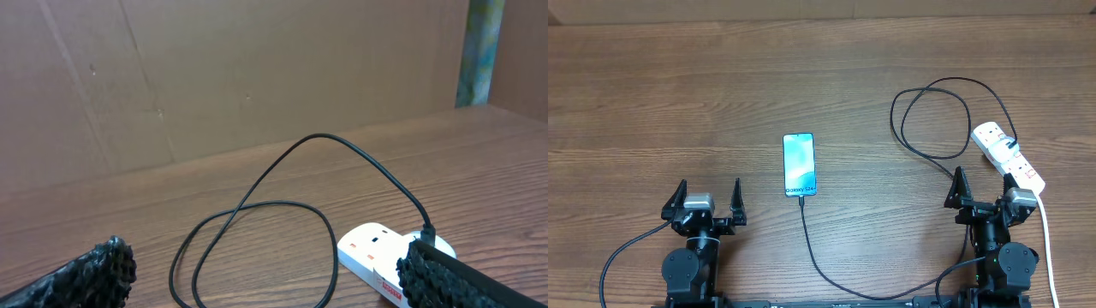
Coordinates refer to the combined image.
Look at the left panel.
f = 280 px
**Question:** Which of these is closer to the viewer: the strip at (373, 250) or the spot at pixel (339, 174)?
**Answer:** the strip at (373, 250)

**Question:** What is the distance between the camera and the spot at pixel (80, 285)?
**Answer:** 6.8 centimetres

**Question:** camera to the spot at pixel (68, 59) distance pls
**Answer:** 53.9 centimetres

**Question:** The spot at pixel (292, 215) from the strip at (373, 250), distance?
**Answer:** 13.6 centimetres

